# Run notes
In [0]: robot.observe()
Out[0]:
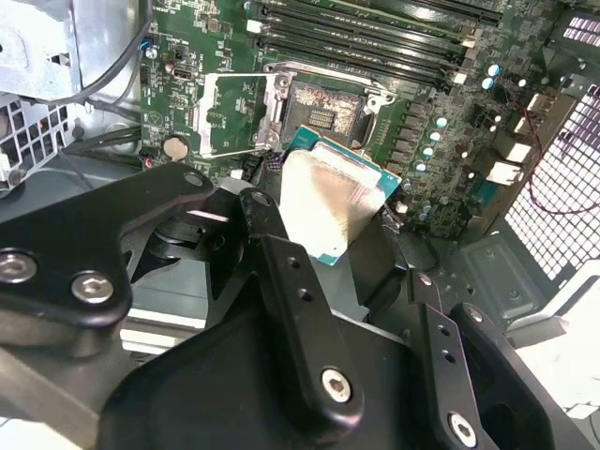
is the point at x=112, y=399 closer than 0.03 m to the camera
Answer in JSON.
{"estimate": false}
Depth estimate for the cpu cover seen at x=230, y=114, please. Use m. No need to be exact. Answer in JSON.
{"estimate_m": 0.30}
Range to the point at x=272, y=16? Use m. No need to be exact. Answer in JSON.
{"estimate_m": 0.25}
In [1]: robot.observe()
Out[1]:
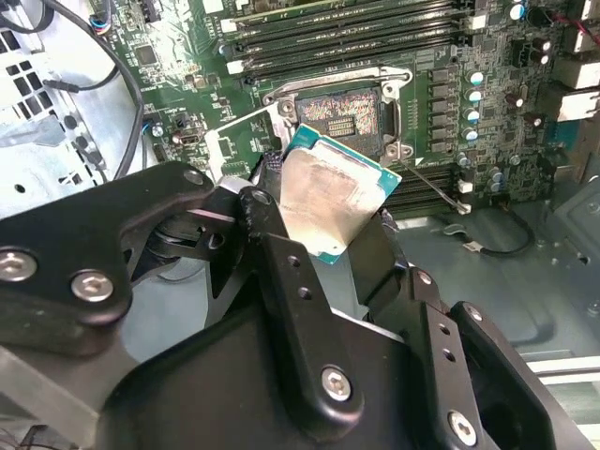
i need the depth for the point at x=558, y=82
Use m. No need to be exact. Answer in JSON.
{"estimate_m": 0.24}
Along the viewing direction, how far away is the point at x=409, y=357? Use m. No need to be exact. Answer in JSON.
{"estimate_m": 0.09}
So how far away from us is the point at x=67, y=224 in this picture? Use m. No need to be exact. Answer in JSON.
{"estimate_m": 0.07}
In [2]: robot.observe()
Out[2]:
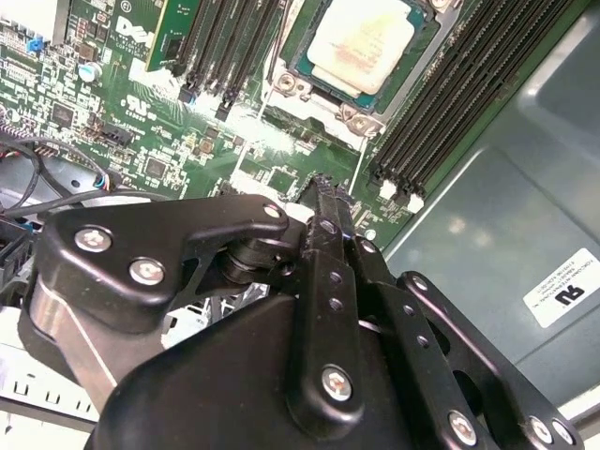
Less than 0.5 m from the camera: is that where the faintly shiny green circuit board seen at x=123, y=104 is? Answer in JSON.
{"estimate": true}
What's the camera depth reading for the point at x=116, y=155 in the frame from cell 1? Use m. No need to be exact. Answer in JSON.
{"estimate_m": 0.30}
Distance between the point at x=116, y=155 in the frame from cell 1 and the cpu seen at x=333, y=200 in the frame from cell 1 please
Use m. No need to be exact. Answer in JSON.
{"estimate_m": 0.23}
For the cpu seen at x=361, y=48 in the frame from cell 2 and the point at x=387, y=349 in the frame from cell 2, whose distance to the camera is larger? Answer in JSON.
{"estimate": "cpu seen at x=361, y=48 in the frame from cell 2"}
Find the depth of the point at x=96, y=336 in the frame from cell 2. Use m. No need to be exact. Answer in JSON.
{"estimate_m": 0.06}
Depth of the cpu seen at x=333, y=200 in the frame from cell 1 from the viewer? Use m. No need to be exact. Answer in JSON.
{"estimate_m": 0.15}
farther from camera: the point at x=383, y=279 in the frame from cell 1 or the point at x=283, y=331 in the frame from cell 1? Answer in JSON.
{"estimate": "point at x=383, y=279 in the frame from cell 1"}
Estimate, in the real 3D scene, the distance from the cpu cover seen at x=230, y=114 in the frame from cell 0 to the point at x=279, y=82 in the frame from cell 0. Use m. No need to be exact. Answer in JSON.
{"estimate_m": 0.05}
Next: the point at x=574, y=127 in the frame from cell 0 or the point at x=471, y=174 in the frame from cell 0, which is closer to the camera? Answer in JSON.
{"estimate": "point at x=574, y=127 in the frame from cell 0"}
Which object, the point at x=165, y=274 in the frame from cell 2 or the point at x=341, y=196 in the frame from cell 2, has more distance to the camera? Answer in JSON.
{"estimate": "point at x=341, y=196 in the frame from cell 2"}
